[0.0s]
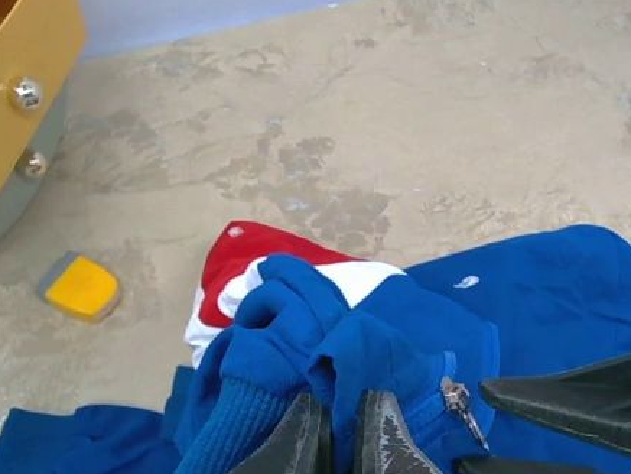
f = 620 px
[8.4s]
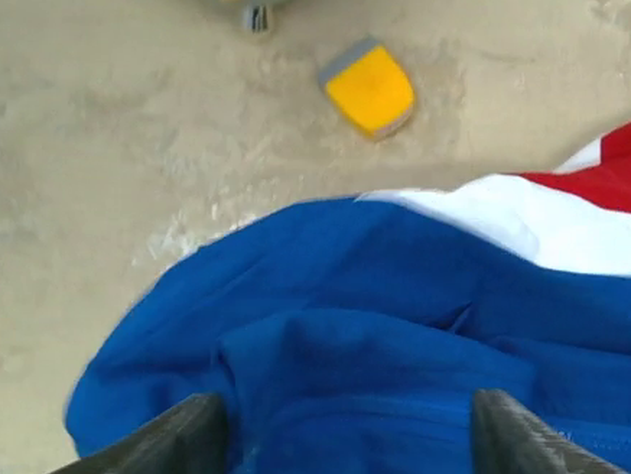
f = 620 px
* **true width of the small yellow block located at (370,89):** 5 cm.
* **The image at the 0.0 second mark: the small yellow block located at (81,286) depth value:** 48 cm.
